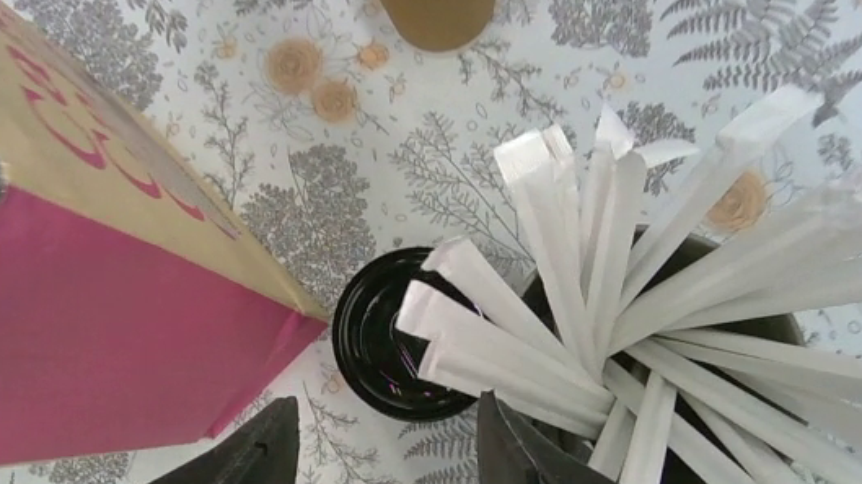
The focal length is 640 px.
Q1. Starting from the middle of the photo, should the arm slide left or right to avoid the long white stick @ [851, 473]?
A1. Left

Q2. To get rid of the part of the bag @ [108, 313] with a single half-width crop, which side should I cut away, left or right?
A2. Left

